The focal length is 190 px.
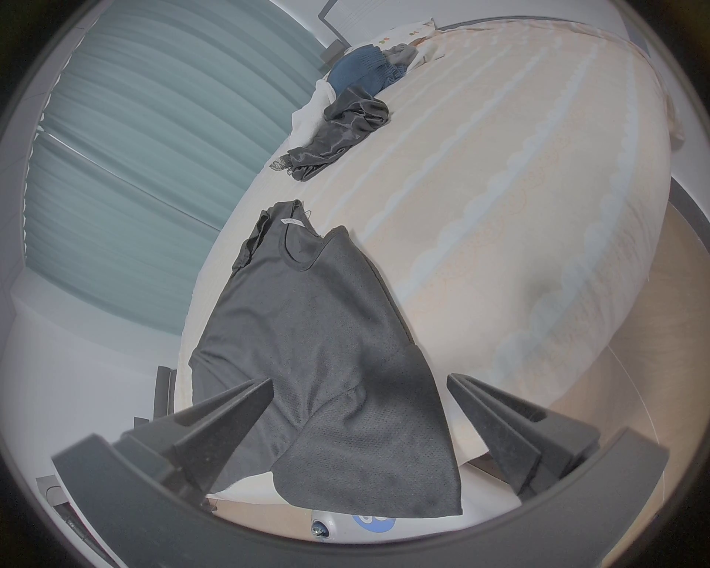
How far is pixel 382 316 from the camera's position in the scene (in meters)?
0.130

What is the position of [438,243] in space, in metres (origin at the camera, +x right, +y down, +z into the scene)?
(0.060, -0.029, 0.127)

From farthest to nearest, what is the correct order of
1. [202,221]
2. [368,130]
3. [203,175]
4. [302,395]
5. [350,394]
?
[202,221], [203,175], [368,130], [302,395], [350,394]

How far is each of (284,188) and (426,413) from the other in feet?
1.658

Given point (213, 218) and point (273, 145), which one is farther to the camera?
point (213, 218)

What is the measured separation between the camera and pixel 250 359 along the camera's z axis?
227 mm

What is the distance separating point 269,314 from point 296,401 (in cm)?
12.5

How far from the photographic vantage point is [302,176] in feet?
1.136

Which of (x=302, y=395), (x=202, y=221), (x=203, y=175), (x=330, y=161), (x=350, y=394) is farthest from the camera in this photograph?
(x=202, y=221)

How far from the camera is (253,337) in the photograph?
0.242 metres

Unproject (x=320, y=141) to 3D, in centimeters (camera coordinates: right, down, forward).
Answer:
(-6.2, -25.7, 29.4)

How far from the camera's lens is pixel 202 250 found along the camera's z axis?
1.480 m

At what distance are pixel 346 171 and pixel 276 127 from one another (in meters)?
1.457

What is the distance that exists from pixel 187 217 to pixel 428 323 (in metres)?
1.929

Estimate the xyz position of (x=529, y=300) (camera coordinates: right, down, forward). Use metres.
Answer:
(0.094, 0.009, 0.080)

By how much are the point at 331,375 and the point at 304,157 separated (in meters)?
0.363

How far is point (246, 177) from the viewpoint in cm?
128.4

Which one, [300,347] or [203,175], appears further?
[203,175]

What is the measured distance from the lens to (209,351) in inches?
14.26

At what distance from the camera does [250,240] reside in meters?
0.364

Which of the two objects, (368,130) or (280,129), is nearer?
(368,130)

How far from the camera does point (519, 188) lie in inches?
3.85

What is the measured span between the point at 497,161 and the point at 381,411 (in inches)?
7.92
